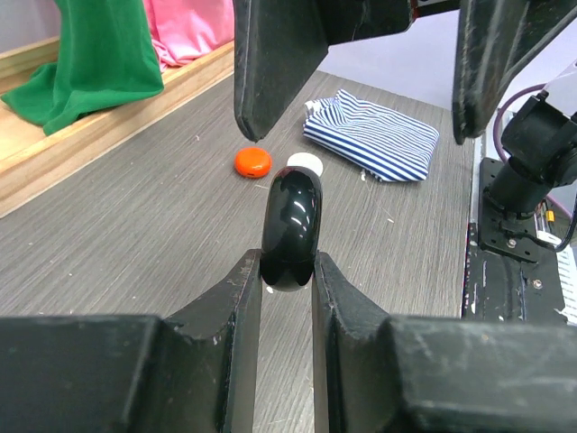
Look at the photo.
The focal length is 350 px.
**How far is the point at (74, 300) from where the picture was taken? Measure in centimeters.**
32.4 cm

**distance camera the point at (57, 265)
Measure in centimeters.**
34.7 cm

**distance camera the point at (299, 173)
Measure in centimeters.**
13.4 cm

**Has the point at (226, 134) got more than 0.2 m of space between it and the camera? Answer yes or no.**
yes

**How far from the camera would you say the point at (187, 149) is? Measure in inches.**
19.5 in

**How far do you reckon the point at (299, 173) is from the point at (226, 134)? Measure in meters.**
0.422 m

